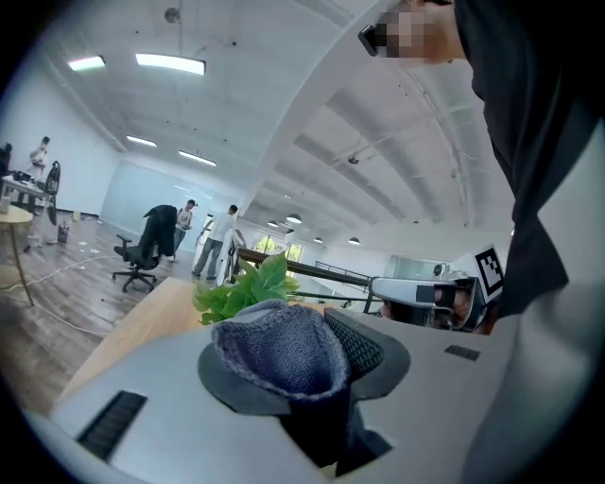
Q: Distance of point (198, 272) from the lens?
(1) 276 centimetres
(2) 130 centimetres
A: 1
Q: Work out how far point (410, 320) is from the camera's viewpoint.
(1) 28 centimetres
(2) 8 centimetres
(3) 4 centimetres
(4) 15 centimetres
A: 4
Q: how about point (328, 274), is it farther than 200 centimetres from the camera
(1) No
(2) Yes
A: 1
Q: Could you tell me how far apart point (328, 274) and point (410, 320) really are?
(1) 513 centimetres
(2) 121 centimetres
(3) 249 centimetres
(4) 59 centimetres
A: 2
